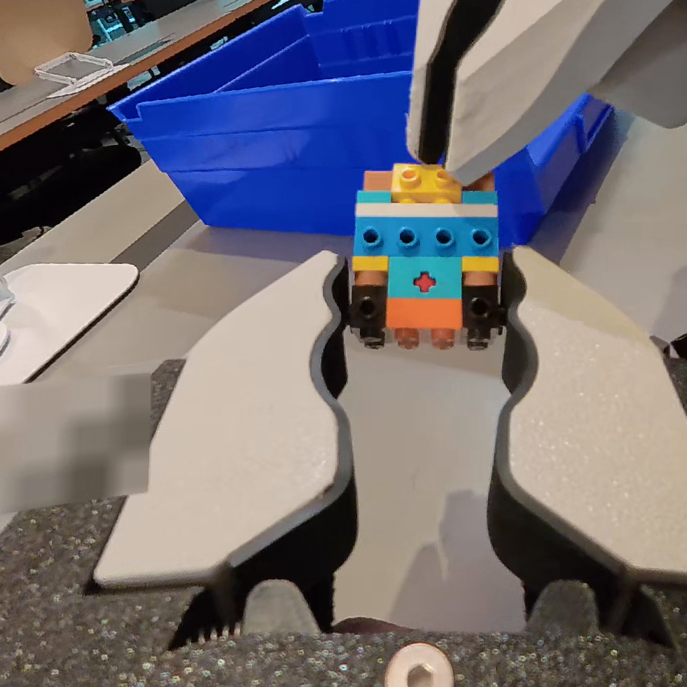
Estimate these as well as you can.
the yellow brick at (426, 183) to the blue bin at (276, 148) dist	8.9 inches
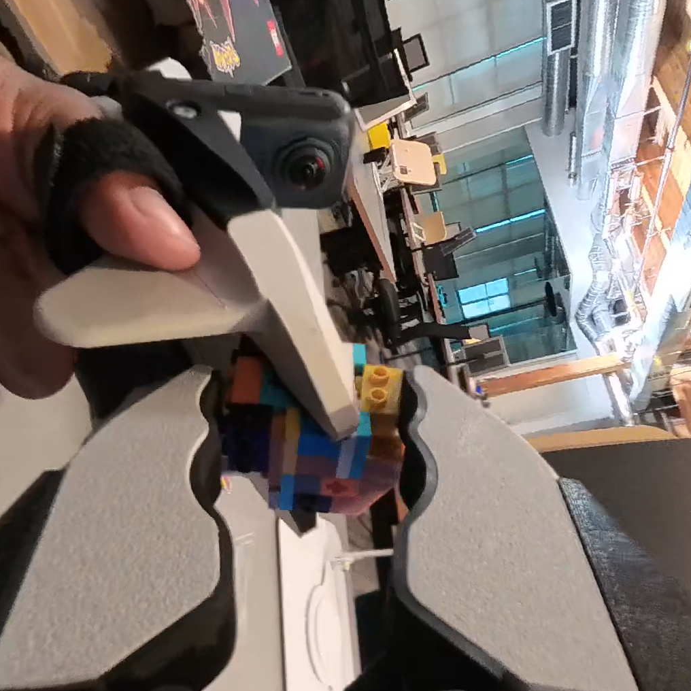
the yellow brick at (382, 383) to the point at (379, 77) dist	91.9 inches
